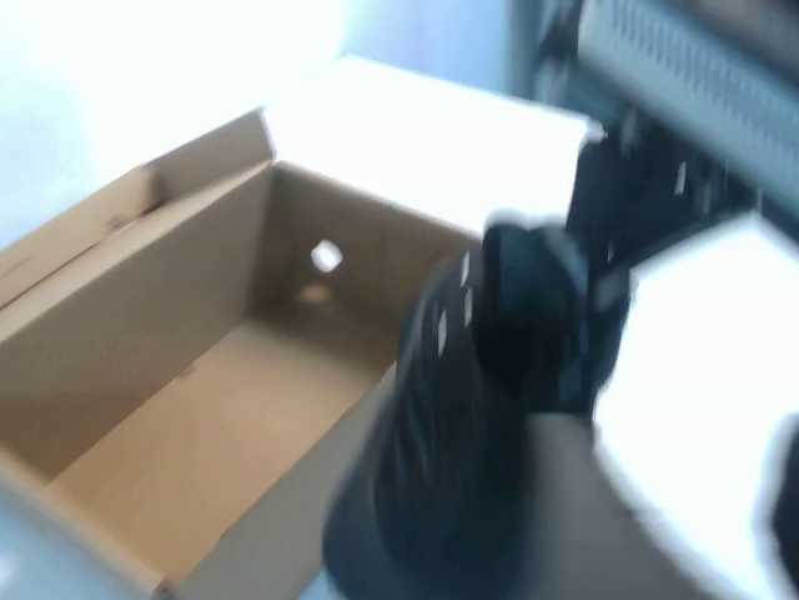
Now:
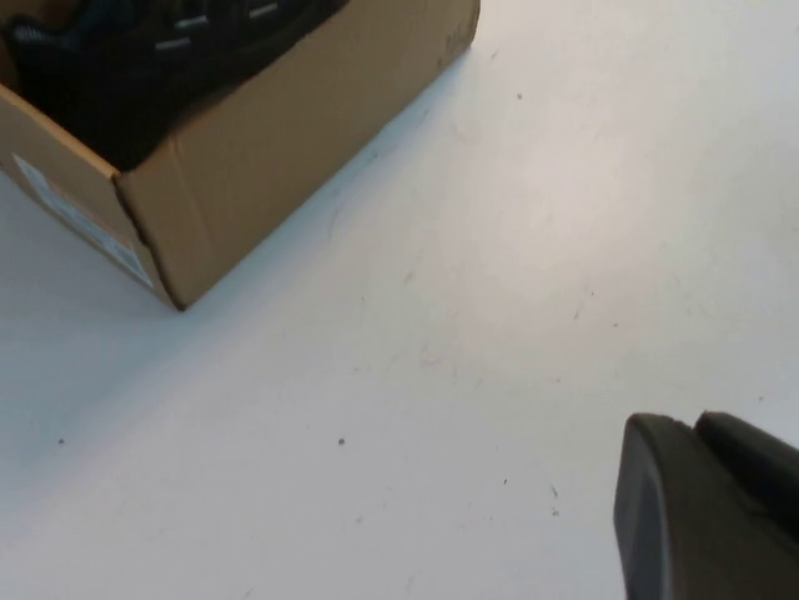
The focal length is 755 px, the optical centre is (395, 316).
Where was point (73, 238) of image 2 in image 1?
out of view
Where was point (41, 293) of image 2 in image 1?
out of view
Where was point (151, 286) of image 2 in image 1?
out of view
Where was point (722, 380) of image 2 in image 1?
out of view
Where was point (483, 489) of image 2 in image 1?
out of view
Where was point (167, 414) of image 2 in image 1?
out of view
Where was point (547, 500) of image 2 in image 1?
out of view
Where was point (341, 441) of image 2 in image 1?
out of view
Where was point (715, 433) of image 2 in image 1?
on the gripper
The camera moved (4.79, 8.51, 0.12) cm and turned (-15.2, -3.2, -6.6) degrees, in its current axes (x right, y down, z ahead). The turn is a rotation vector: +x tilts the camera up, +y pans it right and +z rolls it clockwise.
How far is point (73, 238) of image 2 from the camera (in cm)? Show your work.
Same point in image 1: out of view, so can't triangulate
Estimated depth ≈ 51.7 cm
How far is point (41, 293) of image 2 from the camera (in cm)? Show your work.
Same point in image 1: out of view, so can't triangulate
Estimated depth ≈ 49.6 cm
